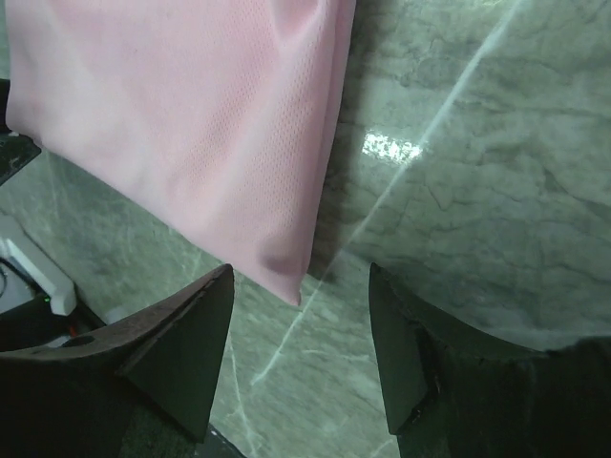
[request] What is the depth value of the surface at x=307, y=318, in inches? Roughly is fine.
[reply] 8in.
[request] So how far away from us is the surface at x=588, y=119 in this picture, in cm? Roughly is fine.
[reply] 9cm.
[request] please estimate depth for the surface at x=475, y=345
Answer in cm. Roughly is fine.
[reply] 7cm.
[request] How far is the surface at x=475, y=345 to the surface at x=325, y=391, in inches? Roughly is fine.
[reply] 6in.
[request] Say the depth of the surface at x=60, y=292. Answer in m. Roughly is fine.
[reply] 0.44m.
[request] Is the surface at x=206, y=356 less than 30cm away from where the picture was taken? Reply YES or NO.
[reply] YES.
